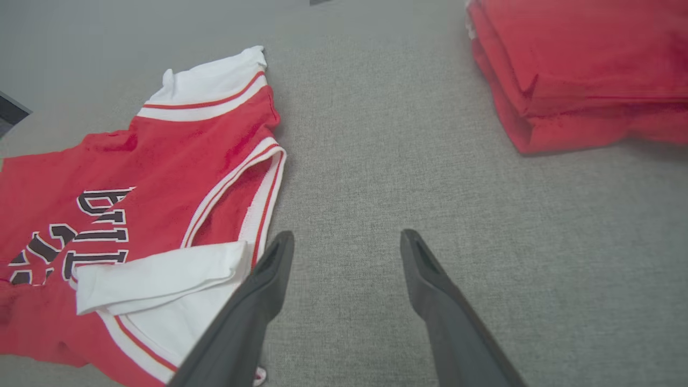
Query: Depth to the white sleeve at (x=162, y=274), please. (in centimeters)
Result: approximately 16.7 cm
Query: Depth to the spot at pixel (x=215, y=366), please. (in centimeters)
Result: approximately 5.7 cm
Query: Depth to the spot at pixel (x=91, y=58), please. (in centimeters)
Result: approximately 61.1 cm
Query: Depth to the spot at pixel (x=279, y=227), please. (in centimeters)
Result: approximately 17.7 cm
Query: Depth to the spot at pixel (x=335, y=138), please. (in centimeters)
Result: approximately 19.5 cm
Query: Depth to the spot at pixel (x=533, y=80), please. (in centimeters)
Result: approximately 14.4 cm
